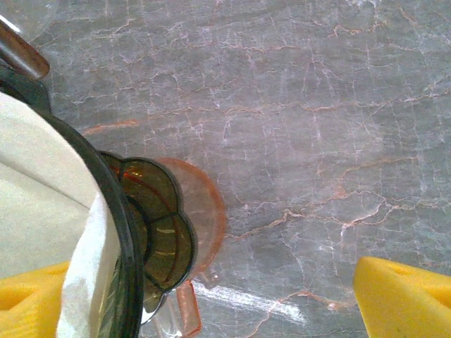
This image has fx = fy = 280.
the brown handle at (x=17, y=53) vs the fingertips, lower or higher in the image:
higher
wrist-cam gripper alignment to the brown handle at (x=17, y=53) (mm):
160 to the left / 59 up
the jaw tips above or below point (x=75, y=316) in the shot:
above
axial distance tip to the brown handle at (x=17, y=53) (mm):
155
